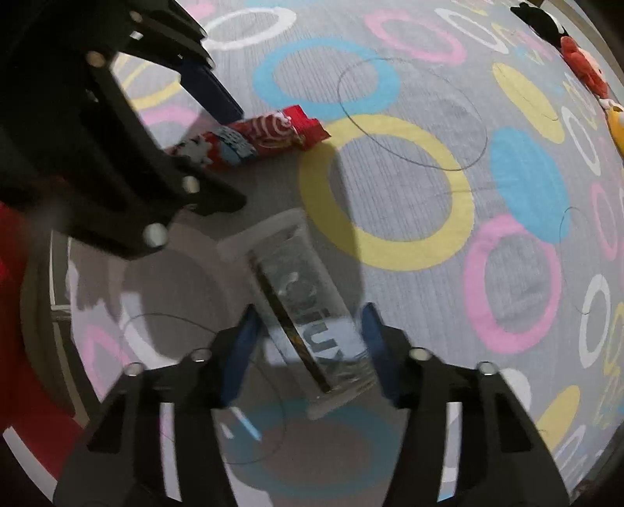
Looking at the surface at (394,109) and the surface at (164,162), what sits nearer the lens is the surface at (164,162).
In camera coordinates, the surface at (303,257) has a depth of 12.2 centimeters.
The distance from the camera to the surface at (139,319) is 12.1 centimeters.
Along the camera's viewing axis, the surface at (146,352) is 11.8 centimeters out.
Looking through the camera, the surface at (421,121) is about 13.4 centimeters away.
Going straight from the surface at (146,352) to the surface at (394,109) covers 23.1 centimeters.
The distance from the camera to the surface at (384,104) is 13.6 centimeters.
